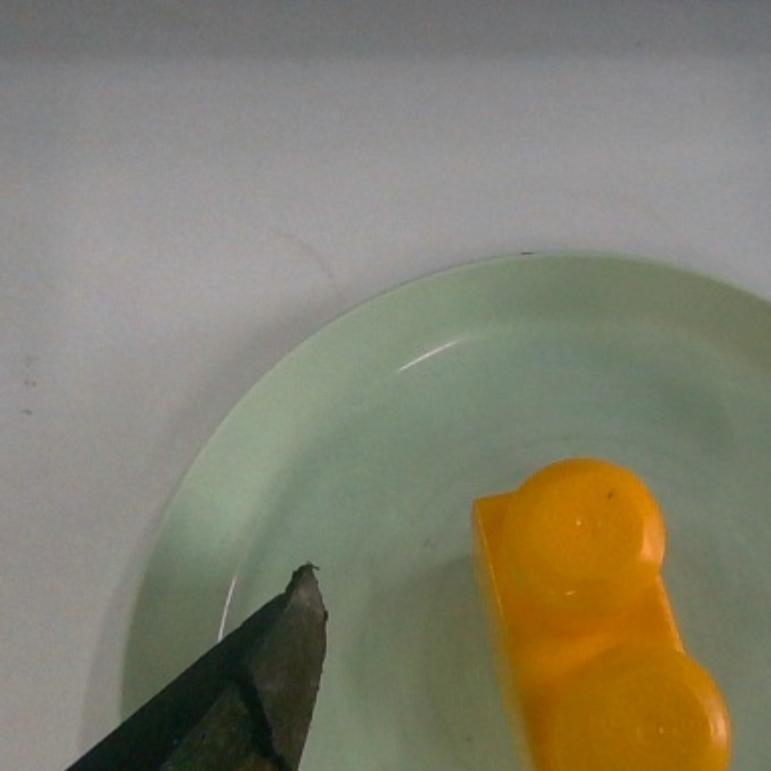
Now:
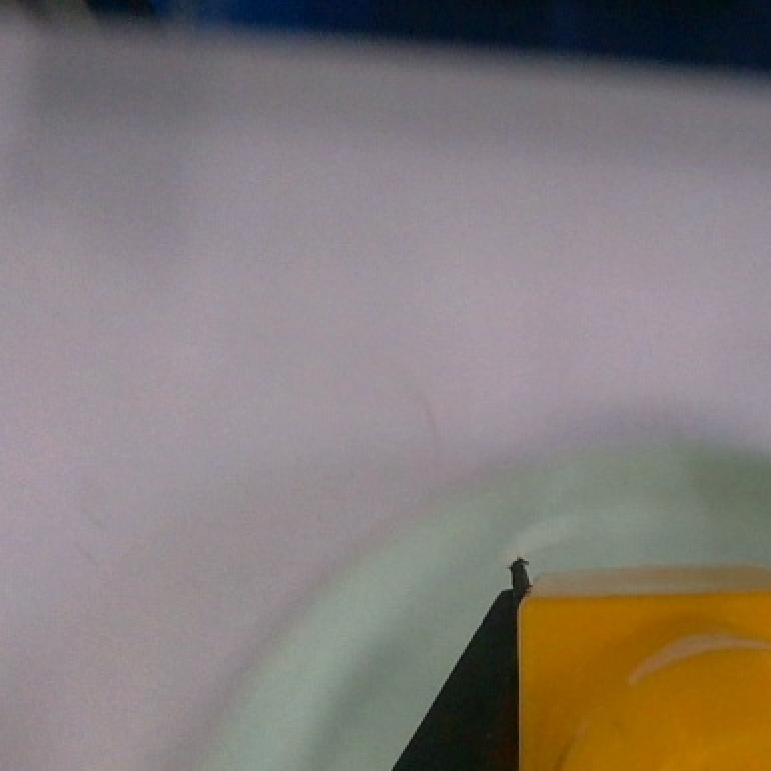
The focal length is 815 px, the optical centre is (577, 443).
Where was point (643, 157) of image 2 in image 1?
[500, 63]
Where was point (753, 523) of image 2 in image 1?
[636, 327]
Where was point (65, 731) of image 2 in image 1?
[39, 584]
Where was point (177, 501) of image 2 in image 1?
[117, 381]
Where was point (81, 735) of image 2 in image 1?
[55, 585]
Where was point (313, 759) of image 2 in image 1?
[277, 565]
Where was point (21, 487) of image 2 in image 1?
out of view
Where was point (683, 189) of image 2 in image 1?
[539, 86]
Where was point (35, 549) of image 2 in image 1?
out of view
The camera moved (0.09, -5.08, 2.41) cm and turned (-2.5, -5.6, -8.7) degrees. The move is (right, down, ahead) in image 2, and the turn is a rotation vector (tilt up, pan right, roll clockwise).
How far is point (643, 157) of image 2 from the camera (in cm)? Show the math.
Same point in image 1: (500, 63)
Lens distortion: small
With the camera's turn undone = (500, 63) rotated by (2.5, 5.6, 8.7) degrees = (641, 18)
Shift in y = 18 - 157 = -139 px
Pixels from centre = 18 - 443 = -425 px
Depth = (focal length × move down - pixels from centre × move ahead) / shift = (815 × (-5.08) - (-425) × 2.41) / (-139) = (-4140.2 - (-1024.25)) / (-139) = -3115.95 / (-139) = 22.4 cm
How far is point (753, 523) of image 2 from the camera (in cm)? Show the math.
Same point in image 1: (636, 327)
Lens distortion: small
With the camera's turn undone = (636, 327) rotated by (2.5, 5.6, 8.7) degrees = (737, 305)
Shift in y = 305 - 523 = -218 px
Pixels from centre = 305 - 443 = -138 px
Depth = (focal length × move down - pixels from centre × move ahead) / shift = (815 × (-5.08) - (-138) × 2.41) / (-218) = (-4140.2 - (-332.58)) / (-218) = -3807.62 / (-218) = 17.5 cm
